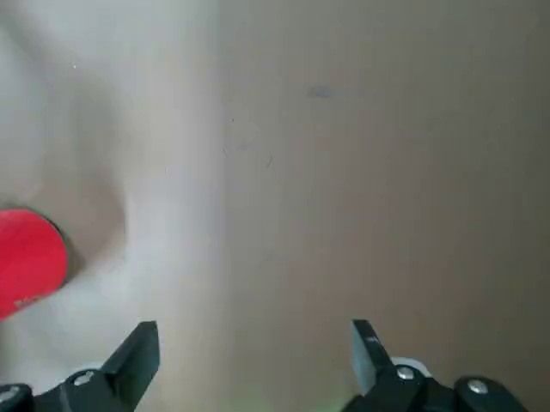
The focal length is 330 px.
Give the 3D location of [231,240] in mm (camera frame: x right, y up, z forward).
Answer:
(-84, -63, 632)

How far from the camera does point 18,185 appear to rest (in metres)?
0.638

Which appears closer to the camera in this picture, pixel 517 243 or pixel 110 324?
pixel 517 243

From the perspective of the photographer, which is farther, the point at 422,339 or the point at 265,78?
the point at 422,339

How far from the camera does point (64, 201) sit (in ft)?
2.092

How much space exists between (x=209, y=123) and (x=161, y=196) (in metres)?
0.164

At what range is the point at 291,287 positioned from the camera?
63.9cm

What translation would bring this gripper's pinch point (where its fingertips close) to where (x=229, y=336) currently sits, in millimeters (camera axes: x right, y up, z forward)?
(-83, -204, 505)

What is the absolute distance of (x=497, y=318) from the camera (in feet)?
2.058

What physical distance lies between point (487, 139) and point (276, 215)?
0.398 m

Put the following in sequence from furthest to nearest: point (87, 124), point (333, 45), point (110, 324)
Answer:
point (110, 324) → point (87, 124) → point (333, 45)

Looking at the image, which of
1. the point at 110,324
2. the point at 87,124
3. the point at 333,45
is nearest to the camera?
the point at 333,45

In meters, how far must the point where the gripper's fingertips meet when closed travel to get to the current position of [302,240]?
0.473

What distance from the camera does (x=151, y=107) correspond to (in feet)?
1.982

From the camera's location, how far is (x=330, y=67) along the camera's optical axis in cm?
57.8

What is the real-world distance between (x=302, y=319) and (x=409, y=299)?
0.208 meters

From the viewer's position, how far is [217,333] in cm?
66.1

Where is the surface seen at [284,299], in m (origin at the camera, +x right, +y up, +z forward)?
(0.015, -0.179, 0.644)

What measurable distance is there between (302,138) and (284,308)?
0.326 metres

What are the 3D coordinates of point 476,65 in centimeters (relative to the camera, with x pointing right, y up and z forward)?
(34.4, 24.4, 56.6)

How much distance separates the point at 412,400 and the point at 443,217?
23.02 inches

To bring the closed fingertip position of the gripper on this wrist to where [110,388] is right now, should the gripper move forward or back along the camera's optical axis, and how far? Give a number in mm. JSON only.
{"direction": "back", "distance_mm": 51}

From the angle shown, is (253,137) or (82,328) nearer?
(253,137)

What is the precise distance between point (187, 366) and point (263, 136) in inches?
19.19

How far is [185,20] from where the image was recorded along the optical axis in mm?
580

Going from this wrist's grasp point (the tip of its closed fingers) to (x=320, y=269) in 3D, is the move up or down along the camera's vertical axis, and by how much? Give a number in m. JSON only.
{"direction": "down", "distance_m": 0.062}

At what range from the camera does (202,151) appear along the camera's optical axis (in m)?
0.611
